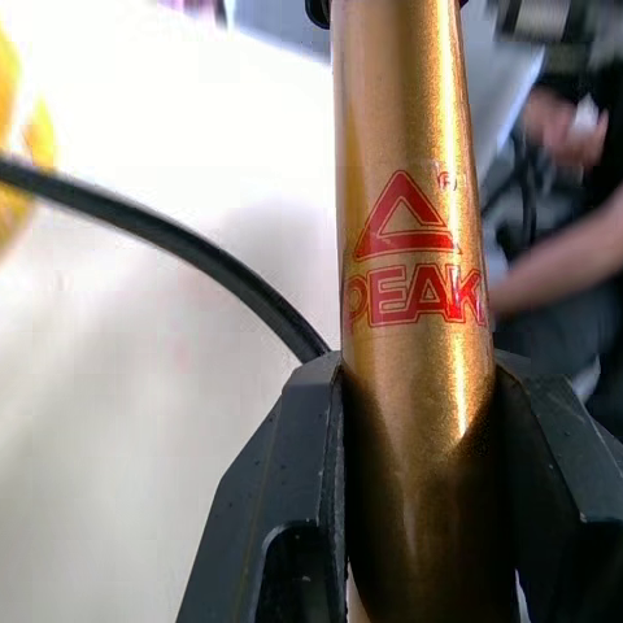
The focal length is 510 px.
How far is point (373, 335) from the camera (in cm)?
7.8
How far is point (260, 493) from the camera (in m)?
0.061
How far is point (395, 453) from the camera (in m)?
0.072
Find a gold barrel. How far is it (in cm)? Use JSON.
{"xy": [430, 563], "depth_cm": 6.8}
